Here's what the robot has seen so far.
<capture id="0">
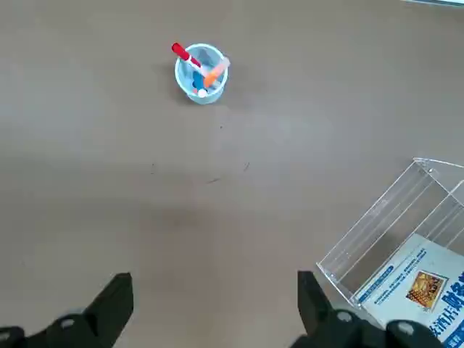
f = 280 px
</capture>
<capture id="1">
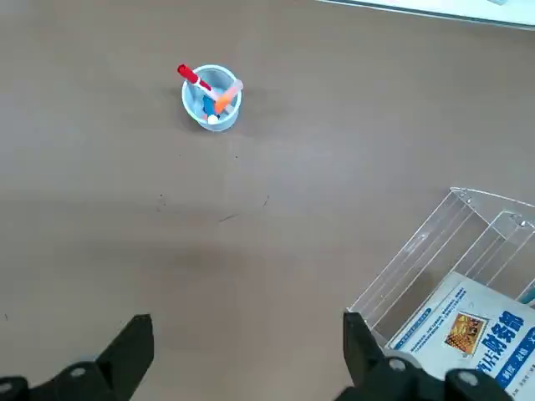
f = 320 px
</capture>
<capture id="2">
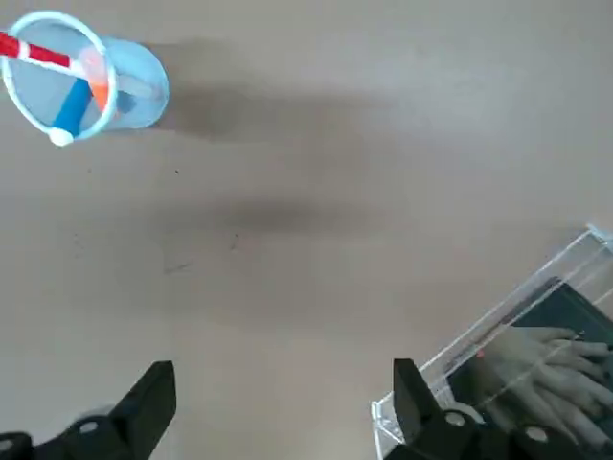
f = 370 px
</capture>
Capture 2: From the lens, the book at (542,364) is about 34 cm away.
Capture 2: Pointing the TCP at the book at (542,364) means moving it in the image down.
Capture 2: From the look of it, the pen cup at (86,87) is 31 cm from the camera.
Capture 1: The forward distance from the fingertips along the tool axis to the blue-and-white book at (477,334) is 28 cm.
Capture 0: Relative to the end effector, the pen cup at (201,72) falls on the left.
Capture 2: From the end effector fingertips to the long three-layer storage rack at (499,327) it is 33 cm.
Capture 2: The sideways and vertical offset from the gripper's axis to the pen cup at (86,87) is 18 cm left and 16 cm up.
